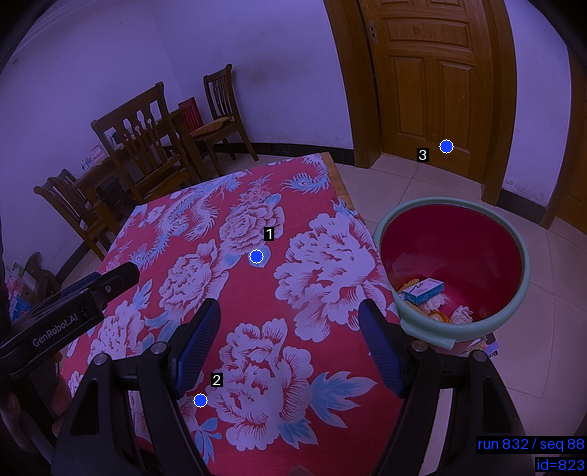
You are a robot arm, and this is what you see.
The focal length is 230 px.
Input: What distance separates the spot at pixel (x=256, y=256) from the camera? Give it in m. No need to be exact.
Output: 0.30
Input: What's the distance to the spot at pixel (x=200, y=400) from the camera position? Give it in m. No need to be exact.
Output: 0.17
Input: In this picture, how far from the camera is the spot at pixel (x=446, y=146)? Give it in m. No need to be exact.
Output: 1.08
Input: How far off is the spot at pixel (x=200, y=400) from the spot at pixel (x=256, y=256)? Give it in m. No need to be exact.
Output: 0.19
